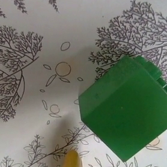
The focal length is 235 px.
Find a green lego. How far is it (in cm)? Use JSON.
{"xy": [131, 107], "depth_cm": 11.2}
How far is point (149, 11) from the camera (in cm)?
13.0
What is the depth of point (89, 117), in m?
0.115
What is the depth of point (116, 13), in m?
0.131
